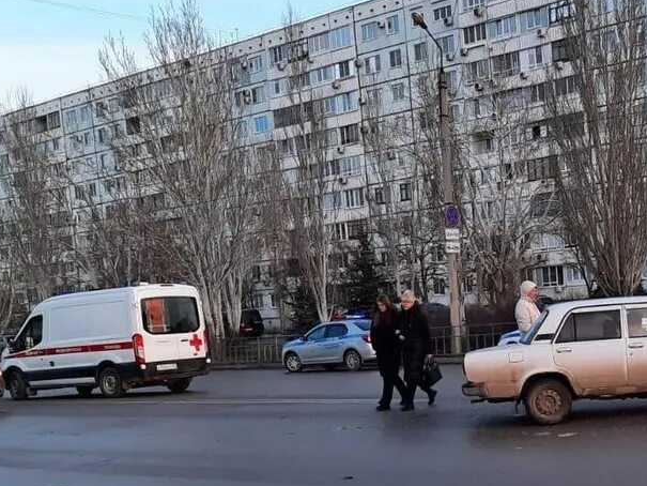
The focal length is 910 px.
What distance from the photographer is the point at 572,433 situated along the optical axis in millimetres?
10714

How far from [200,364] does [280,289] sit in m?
33.3

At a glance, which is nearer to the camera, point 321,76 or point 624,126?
point 624,126

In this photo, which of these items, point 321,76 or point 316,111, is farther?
point 321,76

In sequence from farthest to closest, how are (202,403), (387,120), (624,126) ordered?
(387,120) → (624,126) → (202,403)

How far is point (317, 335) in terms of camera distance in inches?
1096

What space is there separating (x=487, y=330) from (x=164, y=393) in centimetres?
941

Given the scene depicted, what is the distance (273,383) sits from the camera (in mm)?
23808

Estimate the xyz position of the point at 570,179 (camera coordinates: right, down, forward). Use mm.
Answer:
(7394, -1920, 26721)

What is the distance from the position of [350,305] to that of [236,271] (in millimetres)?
5905

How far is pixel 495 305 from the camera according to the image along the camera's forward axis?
34.4 m

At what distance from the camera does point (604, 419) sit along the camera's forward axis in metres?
11.5

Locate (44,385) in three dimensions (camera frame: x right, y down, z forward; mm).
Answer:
(-6976, 3630, 24495)

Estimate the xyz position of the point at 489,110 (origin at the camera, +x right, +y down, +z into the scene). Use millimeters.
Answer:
(10136, -8109, 55233)

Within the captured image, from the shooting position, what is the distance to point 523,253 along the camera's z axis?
145 ft

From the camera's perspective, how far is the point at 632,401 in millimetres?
12818

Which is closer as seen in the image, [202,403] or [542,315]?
[542,315]

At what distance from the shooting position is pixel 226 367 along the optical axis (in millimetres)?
33905

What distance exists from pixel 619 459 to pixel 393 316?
21.1 ft

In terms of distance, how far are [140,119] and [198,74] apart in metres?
3.22

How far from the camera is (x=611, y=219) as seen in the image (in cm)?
2556

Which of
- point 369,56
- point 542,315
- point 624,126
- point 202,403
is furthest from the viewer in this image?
point 369,56

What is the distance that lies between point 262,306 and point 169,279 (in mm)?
33969
